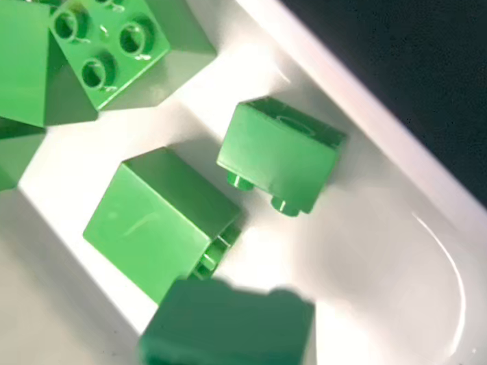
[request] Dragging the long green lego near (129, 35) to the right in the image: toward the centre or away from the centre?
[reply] toward the centre
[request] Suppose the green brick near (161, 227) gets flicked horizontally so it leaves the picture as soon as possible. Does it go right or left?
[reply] left
